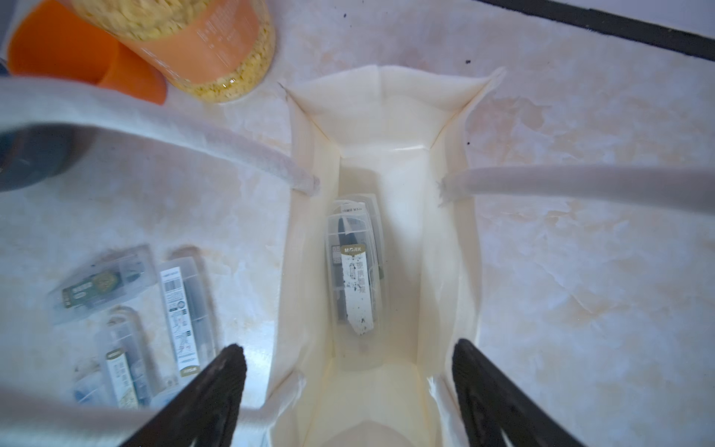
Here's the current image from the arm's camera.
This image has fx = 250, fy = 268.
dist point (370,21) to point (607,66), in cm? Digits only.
26.2

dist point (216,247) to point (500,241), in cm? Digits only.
31.8

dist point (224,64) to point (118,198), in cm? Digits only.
21.0

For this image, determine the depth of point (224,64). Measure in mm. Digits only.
246

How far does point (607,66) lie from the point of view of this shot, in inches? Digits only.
10.6

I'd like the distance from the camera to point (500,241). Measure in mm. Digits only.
267

